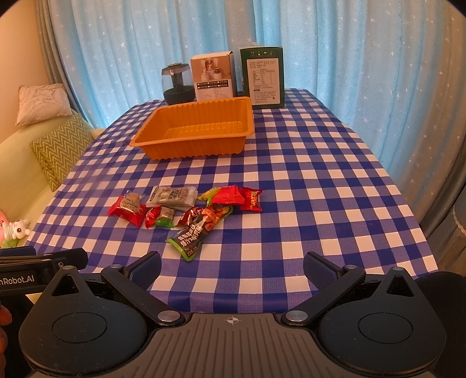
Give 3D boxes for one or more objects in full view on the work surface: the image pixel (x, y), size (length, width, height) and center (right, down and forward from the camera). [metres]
1. green snack packet: [188, 241]; [0.106, 0.038, 0.024]; [-0.043, 0.055, 0.312] m
2. green snack packet: [165, 219]; [0.029, 0.025, 0.017]; [-0.109, 0.046, 0.337] m

